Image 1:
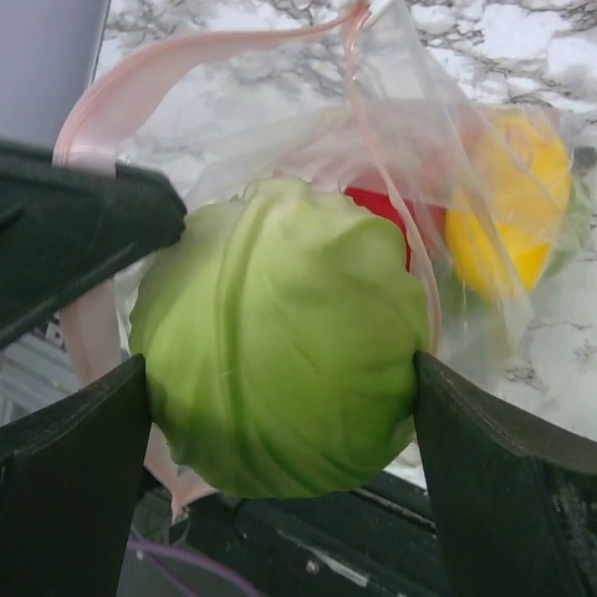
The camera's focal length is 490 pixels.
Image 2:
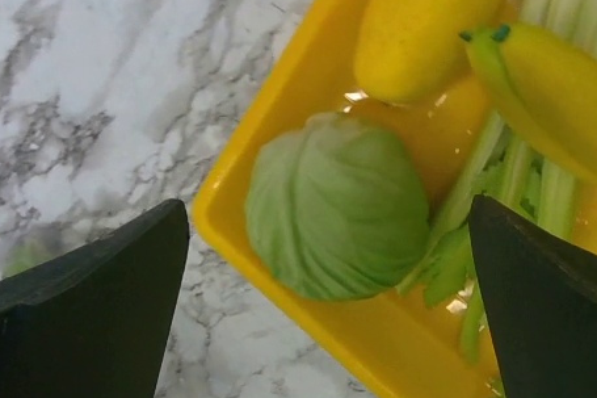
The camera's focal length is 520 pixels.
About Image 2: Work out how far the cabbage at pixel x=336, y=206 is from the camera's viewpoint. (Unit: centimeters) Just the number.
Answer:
23.9
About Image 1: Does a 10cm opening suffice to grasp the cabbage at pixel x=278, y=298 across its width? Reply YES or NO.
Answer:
YES.
